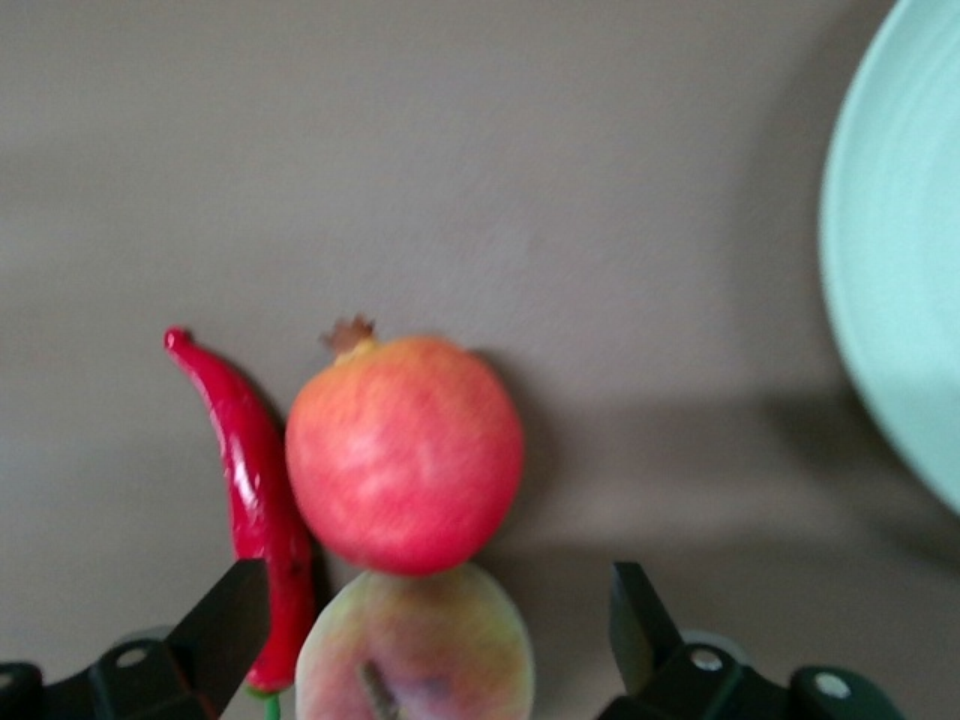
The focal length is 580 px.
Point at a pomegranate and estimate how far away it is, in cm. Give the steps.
Position in the image: (405, 435)
Opposite edges: (372, 569), (434, 336)
Size in the image = √((434 - 372)² + (569 - 336)²) = 241 px
Physical size ≈ 7.6 cm
Depth = focal length × physical size / size in the image = 580 × 7.6 / 241 = 18.3 cm
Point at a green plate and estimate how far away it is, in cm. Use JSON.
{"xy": [891, 180], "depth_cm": 17.9}
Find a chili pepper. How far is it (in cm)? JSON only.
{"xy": [267, 525], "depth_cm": 24.0}
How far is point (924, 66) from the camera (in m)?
0.173
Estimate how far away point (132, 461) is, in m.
0.273
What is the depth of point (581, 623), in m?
0.223
